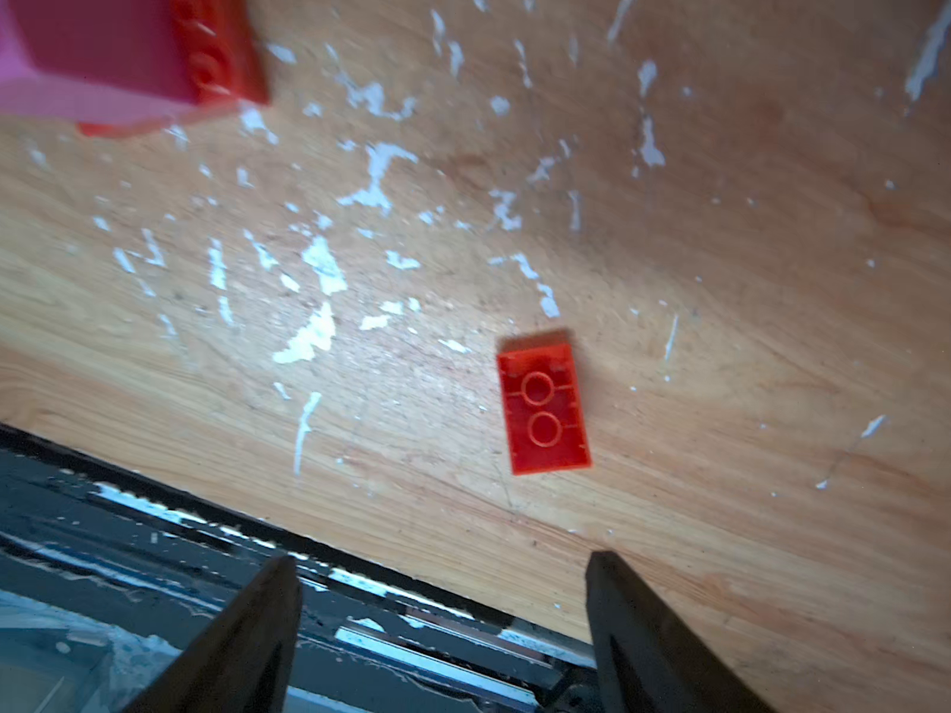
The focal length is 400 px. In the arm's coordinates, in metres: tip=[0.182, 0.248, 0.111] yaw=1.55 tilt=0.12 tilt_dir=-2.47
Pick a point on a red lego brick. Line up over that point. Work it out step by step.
Red lego brick: pixel (535, 372)
Where the gripper would land: (461, 377)
Error right in the image ≈ 0.032 m
Error up in the image ≈ 0.011 m
Image right, in the arm's axes = (cos(yaw), sin(yaw)) = (cos(1.55), sin(1.55)) = (0.021, 1.000)
Image up, in the arm's axes = (-sin(yaw), cos(yaw)) = (-1.000, 0.021)
Move = error right · image right + error up · image up = 0.032 · (0.021, 1.000) + 0.011 · (-1.000, 0.021) = (-0.010, 0.032) m
Goal = tip + move = (0.182, 0.248) + (-0.010, 0.032) = (0.172, 0.280) m
Distance to move = √((-0.010)² + 0.032²) = 0.034 m
Lined up before the move (within 0.02 m)? 0.034 ≥ 0.02, so no
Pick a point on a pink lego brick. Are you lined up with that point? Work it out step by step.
Pink lego brick: pixel (84, 60)
Where the gripper would land: (461, 377)
Error right in the image ≈ -0.091 m
Error up in the image ≈ 0.106 m
Image right, in the arm's axes = (cos(yaw), sin(yaw)) = (cos(1.55), sin(1.55)) = (0.021, 1.000)
Image up, in the arm's axes = (-sin(yaw), cos(yaw)) = (-1.000, 0.021)
Move = error right · image right + error up · image up = -0.091 · (0.021, 1.000) + 0.106 · (-1.000, 0.021) = (-0.108, -0.089) m
Goal = tip + move = (0.182, 0.248) + (-0.108, -0.089) = (0.074, 0.159) m
Distance to move = √((-0.108)² + (-0.089)²) = 0.140 m
Lined up (within 0.02 m)? 0.140 ≥ 0.02, so no
